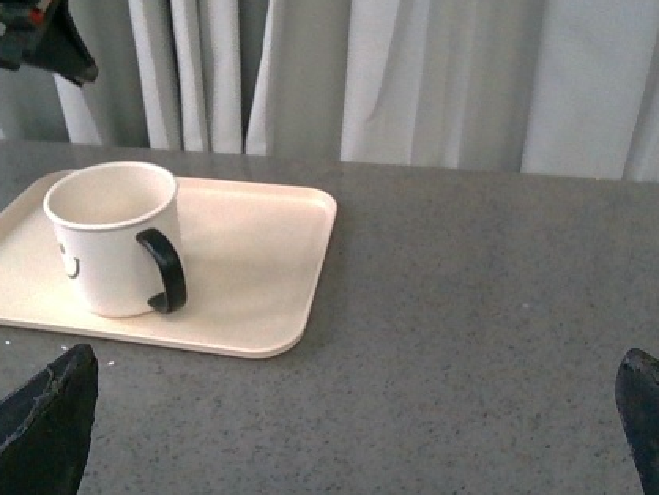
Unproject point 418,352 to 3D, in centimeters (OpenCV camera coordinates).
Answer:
(6.2, 7.3, 44.5)

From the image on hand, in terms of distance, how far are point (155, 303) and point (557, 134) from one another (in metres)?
0.422

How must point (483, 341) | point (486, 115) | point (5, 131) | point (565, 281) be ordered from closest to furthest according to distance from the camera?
point (483, 341), point (565, 281), point (486, 115), point (5, 131)

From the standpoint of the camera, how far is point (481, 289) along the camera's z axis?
0.505 metres

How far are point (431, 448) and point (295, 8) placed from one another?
0.428 meters

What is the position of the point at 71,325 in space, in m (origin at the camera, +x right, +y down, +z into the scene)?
(-0.188, 0.057, 0.452)

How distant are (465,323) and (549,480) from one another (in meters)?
0.134

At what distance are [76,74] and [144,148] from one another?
1.009 feet

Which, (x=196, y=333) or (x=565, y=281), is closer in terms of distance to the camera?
(x=196, y=333)

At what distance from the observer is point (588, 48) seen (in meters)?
0.565

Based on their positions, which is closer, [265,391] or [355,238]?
[265,391]

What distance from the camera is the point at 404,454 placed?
374 mm

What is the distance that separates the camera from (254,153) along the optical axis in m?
0.704

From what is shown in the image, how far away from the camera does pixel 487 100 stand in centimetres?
63.3

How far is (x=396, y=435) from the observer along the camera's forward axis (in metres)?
0.384

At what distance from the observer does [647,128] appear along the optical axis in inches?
23.91

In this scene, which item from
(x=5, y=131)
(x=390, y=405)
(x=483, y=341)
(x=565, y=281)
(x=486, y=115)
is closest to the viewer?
(x=390, y=405)

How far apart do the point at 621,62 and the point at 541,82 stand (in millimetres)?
71

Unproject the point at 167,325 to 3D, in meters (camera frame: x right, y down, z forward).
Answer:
(-0.119, 0.057, 0.461)

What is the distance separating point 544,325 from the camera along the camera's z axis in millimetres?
469

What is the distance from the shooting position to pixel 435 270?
1.728 feet

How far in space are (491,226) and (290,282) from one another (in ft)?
0.663

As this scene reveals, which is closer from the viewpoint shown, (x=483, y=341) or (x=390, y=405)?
(x=390, y=405)
